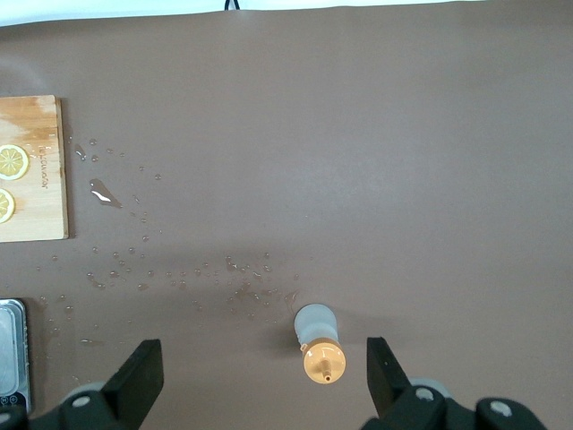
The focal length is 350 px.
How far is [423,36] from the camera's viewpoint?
0.584 meters

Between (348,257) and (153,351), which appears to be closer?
(153,351)

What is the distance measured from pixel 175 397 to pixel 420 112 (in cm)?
64.5

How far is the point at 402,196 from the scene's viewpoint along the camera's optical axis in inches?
23.18

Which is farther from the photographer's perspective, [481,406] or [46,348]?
[46,348]

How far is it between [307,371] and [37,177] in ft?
1.735

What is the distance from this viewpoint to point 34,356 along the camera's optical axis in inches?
23.26

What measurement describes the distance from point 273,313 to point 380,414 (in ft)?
1.578

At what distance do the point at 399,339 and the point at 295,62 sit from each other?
0.505 meters

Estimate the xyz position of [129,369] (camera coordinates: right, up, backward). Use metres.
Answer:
(-0.056, -0.054, -0.122)

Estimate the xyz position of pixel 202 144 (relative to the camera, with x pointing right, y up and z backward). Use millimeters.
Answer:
(-145, 121, -587)

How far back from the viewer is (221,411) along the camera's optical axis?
594mm

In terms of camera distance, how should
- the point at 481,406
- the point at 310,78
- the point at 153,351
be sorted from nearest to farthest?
the point at 481,406 < the point at 153,351 < the point at 310,78

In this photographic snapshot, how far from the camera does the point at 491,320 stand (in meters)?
0.592

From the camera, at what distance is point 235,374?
0.594 meters

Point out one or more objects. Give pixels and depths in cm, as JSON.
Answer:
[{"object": "bottle", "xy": [320, 344], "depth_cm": 43.5}]

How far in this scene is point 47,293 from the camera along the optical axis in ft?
1.935

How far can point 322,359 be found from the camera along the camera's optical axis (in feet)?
1.410
